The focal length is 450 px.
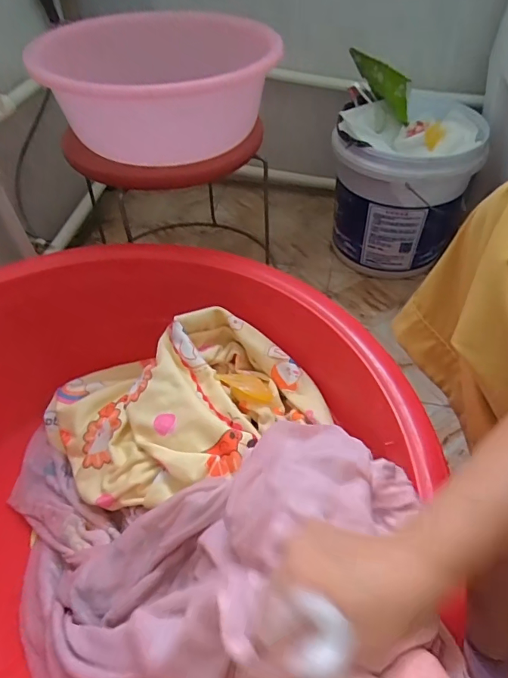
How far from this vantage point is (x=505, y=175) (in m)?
0.824

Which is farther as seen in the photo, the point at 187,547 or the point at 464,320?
the point at 187,547

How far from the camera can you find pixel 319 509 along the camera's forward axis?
343 millimetres

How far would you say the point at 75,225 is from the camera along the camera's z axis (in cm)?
86.2

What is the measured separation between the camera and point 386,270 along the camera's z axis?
888 mm

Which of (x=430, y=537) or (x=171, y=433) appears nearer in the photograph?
(x=430, y=537)

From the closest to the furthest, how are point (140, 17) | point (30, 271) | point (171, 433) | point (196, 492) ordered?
point (196, 492)
point (171, 433)
point (30, 271)
point (140, 17)

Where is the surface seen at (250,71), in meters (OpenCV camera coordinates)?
(-0.004, -0.313, 0.529)

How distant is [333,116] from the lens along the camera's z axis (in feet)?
3.112

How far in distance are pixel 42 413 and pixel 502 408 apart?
59.2cm

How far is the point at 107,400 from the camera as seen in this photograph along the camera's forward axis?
62.3 cm

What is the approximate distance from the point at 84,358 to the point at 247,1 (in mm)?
909

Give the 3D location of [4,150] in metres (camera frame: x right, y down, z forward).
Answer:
(-0.432, -0.326, 0.781)

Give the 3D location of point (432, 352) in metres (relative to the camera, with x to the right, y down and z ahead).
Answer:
(0.189, 0.014, 0.478)

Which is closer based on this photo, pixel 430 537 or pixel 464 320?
pixel 430 537

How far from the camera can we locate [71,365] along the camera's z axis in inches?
26.36

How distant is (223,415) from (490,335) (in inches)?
11.72

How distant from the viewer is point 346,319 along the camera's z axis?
54.1cm

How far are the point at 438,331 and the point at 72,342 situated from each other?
493mm

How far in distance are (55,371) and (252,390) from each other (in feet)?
1.015

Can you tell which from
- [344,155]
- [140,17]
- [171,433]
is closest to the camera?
[171,433]

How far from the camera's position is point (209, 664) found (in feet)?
0.952

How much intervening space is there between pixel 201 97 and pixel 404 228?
459mm
